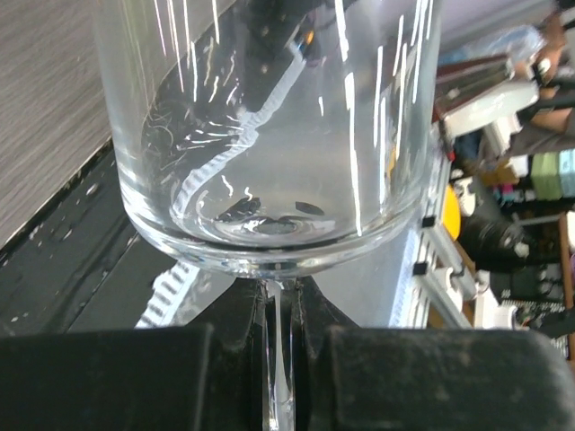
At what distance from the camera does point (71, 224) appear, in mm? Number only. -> 288
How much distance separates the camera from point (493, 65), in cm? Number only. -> 69.6
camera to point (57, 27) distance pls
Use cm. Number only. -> 30.5
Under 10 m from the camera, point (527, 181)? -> Yes
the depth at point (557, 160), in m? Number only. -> 3.910
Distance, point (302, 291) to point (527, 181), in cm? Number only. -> 479.5
